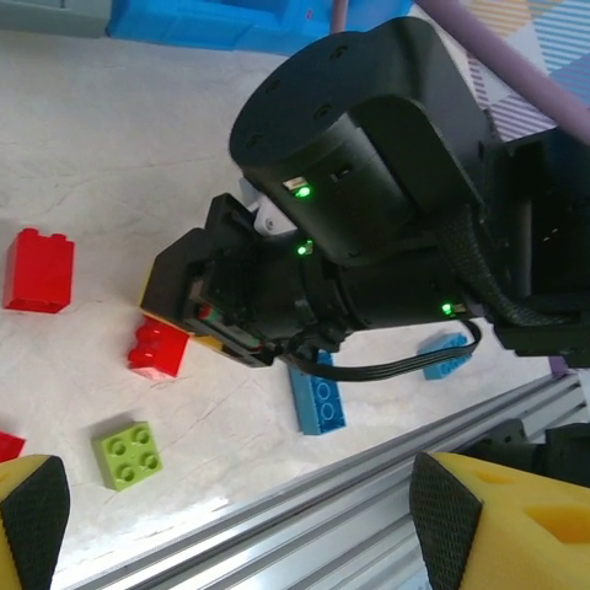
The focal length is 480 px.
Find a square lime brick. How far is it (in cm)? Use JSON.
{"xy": [128, 457], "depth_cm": 28.6}
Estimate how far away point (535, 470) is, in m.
0.449
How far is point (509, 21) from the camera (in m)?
0.741
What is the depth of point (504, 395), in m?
0.586
